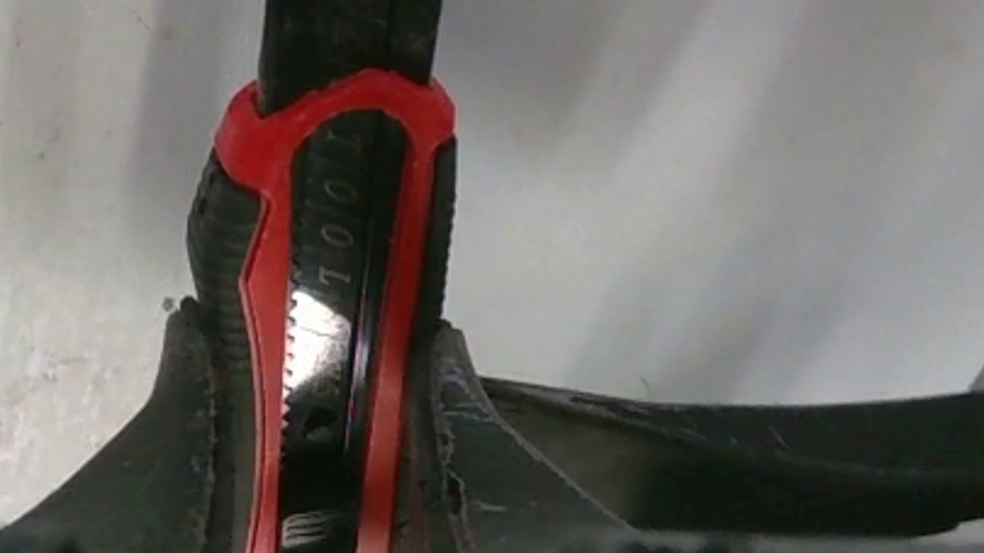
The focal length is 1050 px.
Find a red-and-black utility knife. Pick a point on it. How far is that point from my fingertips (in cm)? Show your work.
Where the fingertips would meet: pixel (335, 341), depth ≈ 14.9 cm
Red-and-black utility knife: pixel (320, 220), depth ≈ 12.6 cm
Ahead = object depth − fingertip depth = 12.6 − 14.9 = -2.3 cm
Right of the fingertips ≈ -0.2 cm
Down from the fingertips ≈ -1.7 cm
Distance = √(ahead² + right² + down²) = √((-2.3)² + (-0.2)² + (-1.7)²) = 2.9 cm
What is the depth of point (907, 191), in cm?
38.1
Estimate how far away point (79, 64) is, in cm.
18.3
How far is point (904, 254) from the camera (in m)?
0.412
